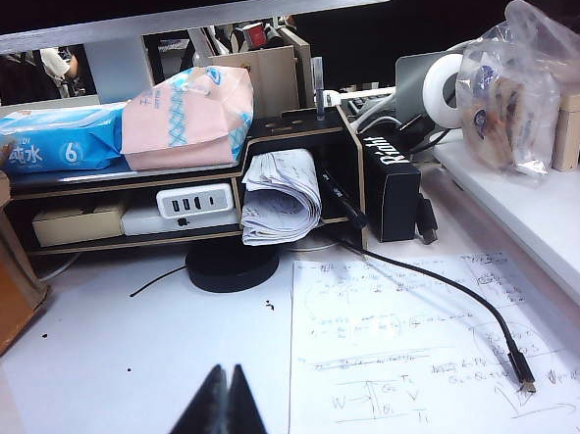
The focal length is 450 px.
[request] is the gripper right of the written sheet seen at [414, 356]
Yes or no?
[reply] no
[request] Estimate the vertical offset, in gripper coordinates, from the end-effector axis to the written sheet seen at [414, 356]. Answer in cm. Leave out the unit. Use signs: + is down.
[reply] 20.0
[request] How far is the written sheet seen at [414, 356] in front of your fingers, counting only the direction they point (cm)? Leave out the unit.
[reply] 16.8
